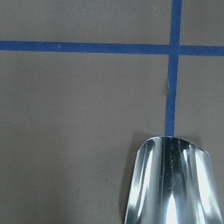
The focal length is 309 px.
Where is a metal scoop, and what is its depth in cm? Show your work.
Position in the image: (173, 219)
Endpoints: (125, 214), (221, 214)
Size in the image = 221 - 125 = 96 px
Physical size ≈ 9.6 cm
Depth = focal length * physical size / size in the image = 309 * 9.6 / 96 = 30.9 cm
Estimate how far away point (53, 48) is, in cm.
32.3
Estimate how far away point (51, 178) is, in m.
0.331
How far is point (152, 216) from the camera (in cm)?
30.3
